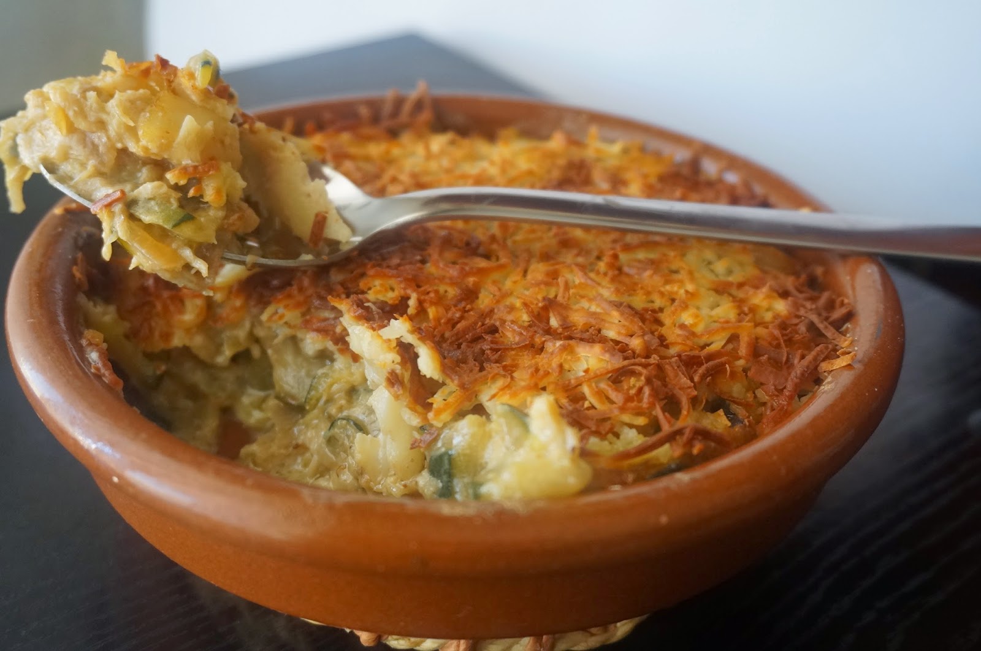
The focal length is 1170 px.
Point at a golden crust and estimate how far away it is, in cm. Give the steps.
Position in the image: (550, 301)
Opposite edges: (121, 284), (845, 342)
Span in pixels = sqrt((845 - 121)^2 + (342 - 284)^2) = 726 px
Real span ≈ 15.0 cm
Distance from the camera = focal length * real span / span in pixels = 1170 * 15.0 / 726 = 24.2 cm
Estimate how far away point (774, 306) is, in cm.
24.6
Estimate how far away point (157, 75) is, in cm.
23.2
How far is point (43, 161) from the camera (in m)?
0.231
